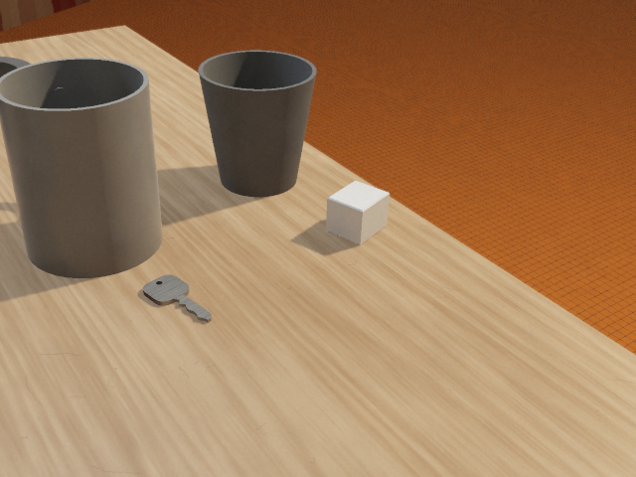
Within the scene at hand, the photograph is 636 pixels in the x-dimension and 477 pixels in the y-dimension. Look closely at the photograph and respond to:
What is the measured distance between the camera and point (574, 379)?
0.42 m

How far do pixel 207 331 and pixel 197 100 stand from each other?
14.09 inches

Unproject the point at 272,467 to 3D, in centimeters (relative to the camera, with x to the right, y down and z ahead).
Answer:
(-2.1, 10.9, 35.6)

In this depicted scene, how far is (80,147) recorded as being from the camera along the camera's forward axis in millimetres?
434

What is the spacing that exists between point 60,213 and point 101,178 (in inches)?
1.37

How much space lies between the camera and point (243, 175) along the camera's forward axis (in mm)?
566

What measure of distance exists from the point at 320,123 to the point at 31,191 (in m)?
2.63

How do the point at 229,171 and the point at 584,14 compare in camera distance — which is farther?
the point at 584,14

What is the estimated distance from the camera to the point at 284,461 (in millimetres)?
360

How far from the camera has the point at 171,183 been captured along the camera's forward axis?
0.59 metres

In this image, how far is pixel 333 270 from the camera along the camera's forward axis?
0.50 meters

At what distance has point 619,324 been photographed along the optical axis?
78.36 inches

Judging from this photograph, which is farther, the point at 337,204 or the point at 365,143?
the point at 365,143

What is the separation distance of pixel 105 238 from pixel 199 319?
81 mm

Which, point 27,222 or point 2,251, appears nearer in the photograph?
point 27,222

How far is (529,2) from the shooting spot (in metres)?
4.78

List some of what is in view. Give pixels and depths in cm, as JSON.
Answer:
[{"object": "block", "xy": [357, 212], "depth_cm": 51.3}, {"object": "cup", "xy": [257, 117], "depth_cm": 53.3}]

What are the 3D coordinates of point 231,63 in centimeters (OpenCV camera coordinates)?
(-6.8, -13.7, 58.6)
